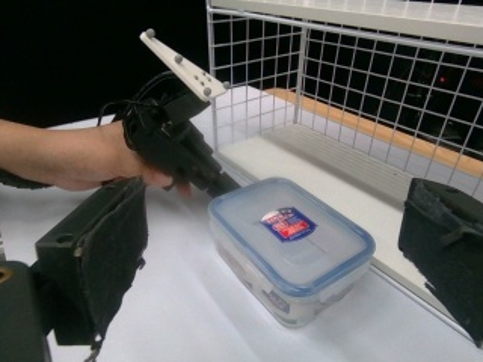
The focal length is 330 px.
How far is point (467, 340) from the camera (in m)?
0.234
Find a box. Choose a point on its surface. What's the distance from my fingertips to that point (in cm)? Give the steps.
Where the fingertips would meet: at (266, 206), depth ≈ 11.2 cm
Box: at (296, 251), depth ≈ 23.5 cm
Ahead = object depth - fingertip depth = 23.5 - 11.2 = 12.3 cm
Right of the fingertips ≈ 3.1 cm
Down from the fingertips ≈ 4.1 cm
Distance = √(ahead² + right² + down²) = √(12.3² + 3.1² + 4.1²) = 13.3 cm
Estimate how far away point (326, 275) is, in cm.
21.6
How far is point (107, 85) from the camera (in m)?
0.982
